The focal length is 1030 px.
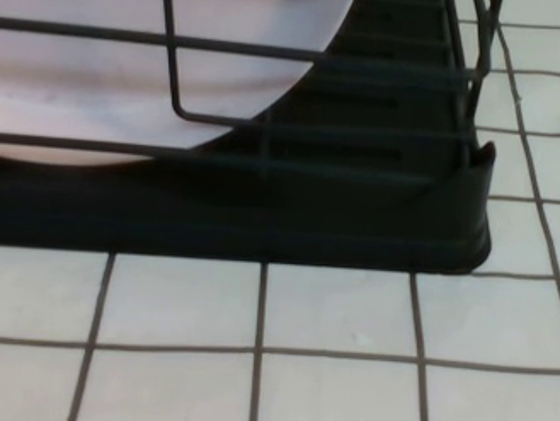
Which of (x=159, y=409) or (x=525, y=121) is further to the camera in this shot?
(x=525, y=121)

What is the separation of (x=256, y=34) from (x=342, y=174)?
0.057 metres

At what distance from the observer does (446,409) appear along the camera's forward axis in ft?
1.022

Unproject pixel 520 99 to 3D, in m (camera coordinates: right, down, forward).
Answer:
(0.103, -0.047, 0.434)

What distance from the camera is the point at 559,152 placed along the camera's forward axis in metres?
0.410

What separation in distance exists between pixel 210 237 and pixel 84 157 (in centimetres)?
5.0

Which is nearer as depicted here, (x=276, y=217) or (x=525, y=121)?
(x=276, y=217)

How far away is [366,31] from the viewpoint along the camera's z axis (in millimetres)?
425

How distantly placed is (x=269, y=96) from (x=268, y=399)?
10.4 centimetres

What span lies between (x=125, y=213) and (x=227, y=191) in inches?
1.34

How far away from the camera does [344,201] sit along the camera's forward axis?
1.133 ft

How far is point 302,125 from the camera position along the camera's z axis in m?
0.375

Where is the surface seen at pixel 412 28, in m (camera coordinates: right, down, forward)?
(0.056, -0.077, 0.427)

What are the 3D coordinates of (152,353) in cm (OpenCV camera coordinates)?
(-3.9, 4.3, 31.8)

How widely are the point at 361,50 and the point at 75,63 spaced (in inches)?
4.71

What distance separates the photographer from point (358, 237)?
1.122ft

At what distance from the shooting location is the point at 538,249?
1.201ft

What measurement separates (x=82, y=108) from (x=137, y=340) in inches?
3.51

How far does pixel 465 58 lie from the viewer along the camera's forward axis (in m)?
0.426

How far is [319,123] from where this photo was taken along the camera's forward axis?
0.378m

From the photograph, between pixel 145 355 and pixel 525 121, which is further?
pixel 525 121
